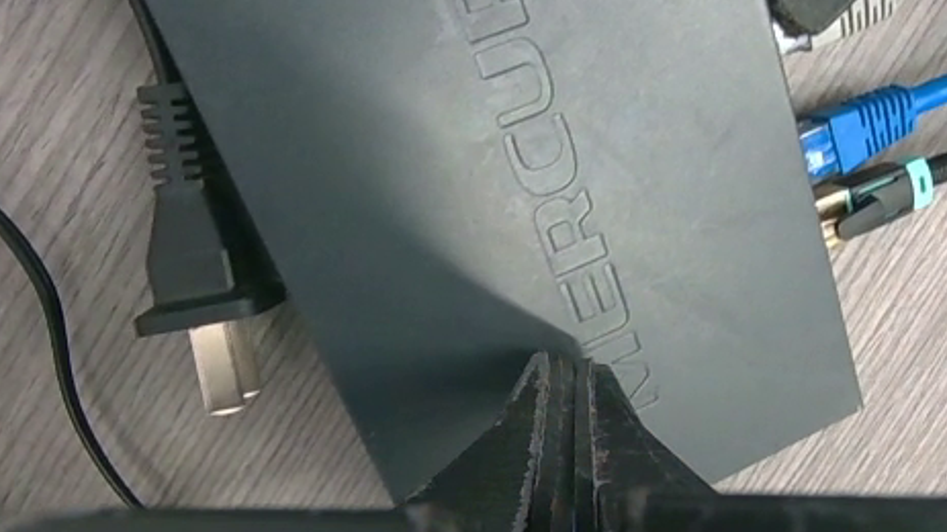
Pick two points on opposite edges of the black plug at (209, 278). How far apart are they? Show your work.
True size ≈ 4.8 cm
Opposite edges: (208, 412), (211, 142)
Size in pixels = √((211 - 208)² + (412 - 142)²) = 270 px
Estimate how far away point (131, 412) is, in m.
0.155
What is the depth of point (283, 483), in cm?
16.7
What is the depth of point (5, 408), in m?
0.148
